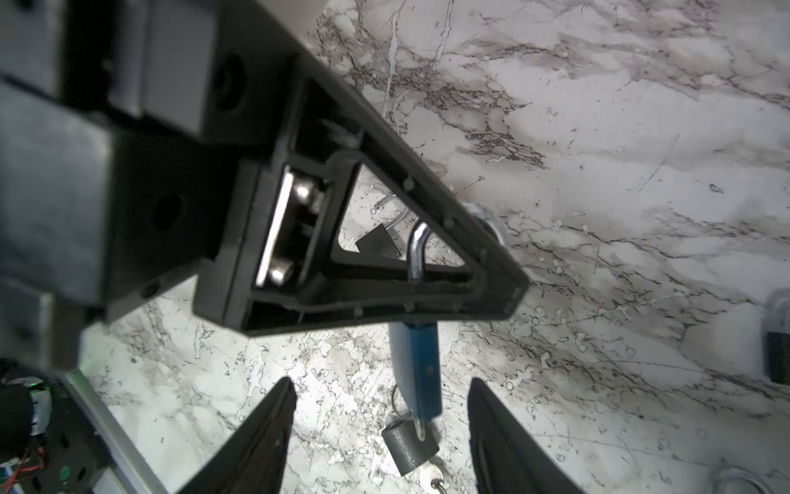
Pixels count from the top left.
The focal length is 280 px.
Side of the grey padlock at pixel (410, 449) the gripper is on (as seen in the image): left
Direction to move the gripper sideways, away from the key at pixel (429, 474): left.
The vertical direction in the image that takes the gripper toward the grey padlock at pixel (410, 449) is down.
